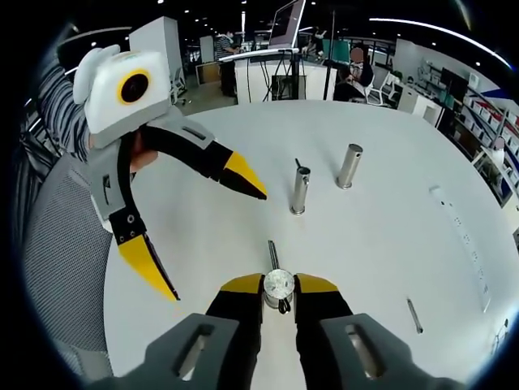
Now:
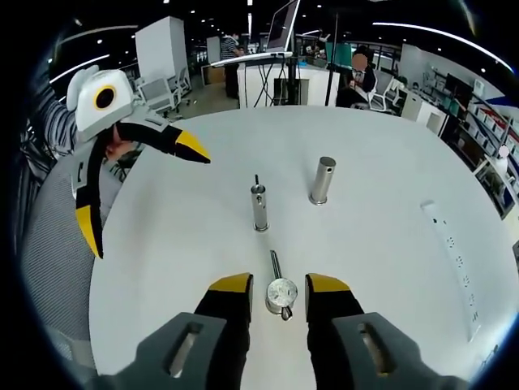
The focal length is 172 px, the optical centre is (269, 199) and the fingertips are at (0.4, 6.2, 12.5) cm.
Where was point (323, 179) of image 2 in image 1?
[351, 164]
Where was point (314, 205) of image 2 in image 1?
[341, 189]
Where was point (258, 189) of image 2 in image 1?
[304, 171]
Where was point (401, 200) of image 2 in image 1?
[411, 185]
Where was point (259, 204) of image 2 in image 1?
[306, 184]
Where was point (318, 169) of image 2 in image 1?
[346, 155]
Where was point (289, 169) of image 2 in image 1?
[310, 157]
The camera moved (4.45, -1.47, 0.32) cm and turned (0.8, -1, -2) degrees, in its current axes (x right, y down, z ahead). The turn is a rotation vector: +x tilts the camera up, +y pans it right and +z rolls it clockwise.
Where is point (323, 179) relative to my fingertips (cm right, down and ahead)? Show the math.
In image 1: (351, 164)
Lens distortion: too large to triangulate
Estimated depth: about 19.6 cm
Right of the camera: about 6.4 cm
Down from the camera: about -2.3 cm
From the fingertips = (right, down, depth) - fingertips = (6.4, -2.3, 19.6) - (0.4, 6.2, 12.5) = (6.0, -8.5, 7.1) cm
Is that point where the fingertips would close? no
